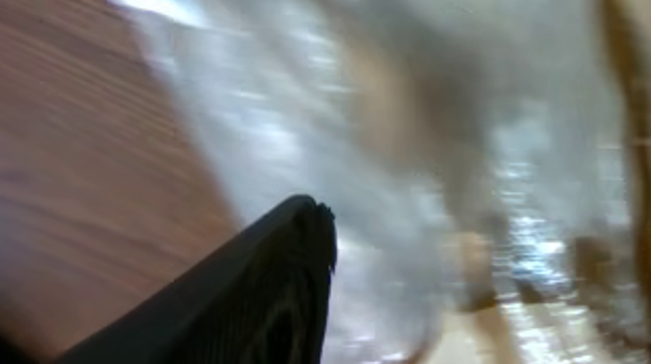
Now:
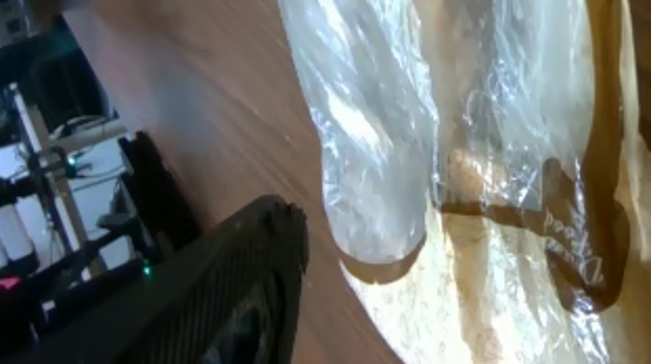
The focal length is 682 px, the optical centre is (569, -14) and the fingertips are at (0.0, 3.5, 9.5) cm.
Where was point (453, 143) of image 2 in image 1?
[463, 243]
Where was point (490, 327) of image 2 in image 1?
out of view
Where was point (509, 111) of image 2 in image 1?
[523, 200]
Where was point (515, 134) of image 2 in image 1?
[535, 220]
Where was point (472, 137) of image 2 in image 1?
[482, 232]
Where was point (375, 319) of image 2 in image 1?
out of view
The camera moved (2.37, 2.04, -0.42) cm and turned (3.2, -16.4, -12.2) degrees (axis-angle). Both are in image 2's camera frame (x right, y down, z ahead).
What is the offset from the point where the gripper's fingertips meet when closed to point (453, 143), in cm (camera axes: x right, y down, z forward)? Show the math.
Match in image 1: (463, 243)
Lens distortion: small
Without the rotation = (463, 243) rotated by (-3.2, 16.4, 12.2) degrees = (601, 275)
Parallax in x = 601 − 453 = 148 px
Pixels from centre = 601 − 569 = 32 px
Depth = (focal length × move right − pixels from centre × move ahead) / parallax = (682 × 2.37 − 32 × (-0.42)) / 148 = (1616.34 − (-13.44)) / 148 = 1629.78 / 148 = 11.0 cm
Right of the camera = (x − centre x) × depth / focal length = (453 − 569) × 11.0 / 682 = -1.9 cm
Down from the camera = (y − centre y) × depth / focal length = (143 − (-14)) × 11.0 / 682 = 2.5 cm
From the fingertips = (right, down, depth) − fingertips = (-1.9, 2.5, 11.0) − (0.0, 3.5, 9.5) = (-1.9, -1.0, 1.5) cm
Between the fingers? no
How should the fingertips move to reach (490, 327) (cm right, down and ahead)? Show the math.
Match in image 1: out of view, so can't triangulate
Depth by eye ≈ 11.8 cm
Right of the camera = (x − centre x) × depth / focal length = (490 − 569) × 11.8 / 682 = -1.4 cm
Down from the camera = (y − centre y) × depth / focal length = (327 − (-14)) × 11.8 / 682 = 5.9 cm
From the fingertips = (right, down, depth) − fingertips = (-1.4, 5.9, 11.8) − (0.0, 3.5, 9.5) = (-1.4, 2.4, 2.3) cm
Between the fingers? no
